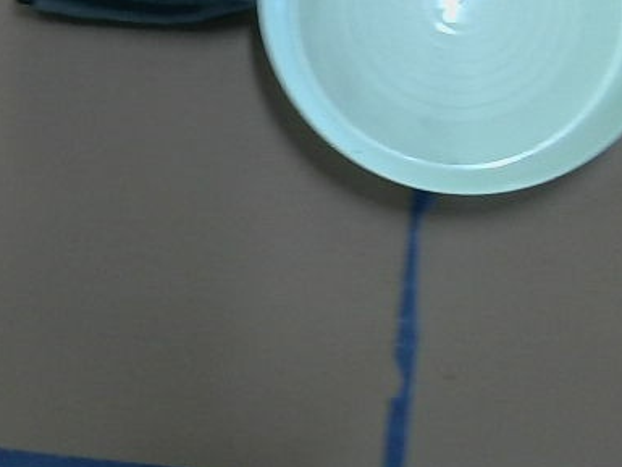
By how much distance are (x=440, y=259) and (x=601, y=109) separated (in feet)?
0.328

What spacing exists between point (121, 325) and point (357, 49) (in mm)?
167

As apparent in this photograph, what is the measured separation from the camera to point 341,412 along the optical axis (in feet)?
1.120

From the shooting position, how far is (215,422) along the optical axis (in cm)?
34.0

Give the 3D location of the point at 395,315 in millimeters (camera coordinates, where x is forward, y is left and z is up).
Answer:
(344, -38, -37)

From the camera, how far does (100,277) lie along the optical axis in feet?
1.119

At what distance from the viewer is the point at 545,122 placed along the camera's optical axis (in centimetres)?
34.6

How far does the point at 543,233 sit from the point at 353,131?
99 mm

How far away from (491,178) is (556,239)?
0.043 metres

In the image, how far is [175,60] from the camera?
0.346 metres

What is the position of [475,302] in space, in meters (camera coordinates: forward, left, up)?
(0.345, -0.075, -0.031)

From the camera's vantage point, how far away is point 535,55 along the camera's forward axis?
0.348 m

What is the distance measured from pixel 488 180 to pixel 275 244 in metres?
0.100

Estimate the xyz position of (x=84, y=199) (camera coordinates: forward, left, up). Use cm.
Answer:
(34.2, 10.5, 1.6)

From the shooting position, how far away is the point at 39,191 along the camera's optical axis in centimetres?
34.2

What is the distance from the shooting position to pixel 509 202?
348mm

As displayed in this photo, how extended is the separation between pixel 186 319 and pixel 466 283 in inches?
5.06

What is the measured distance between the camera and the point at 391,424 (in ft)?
1.122
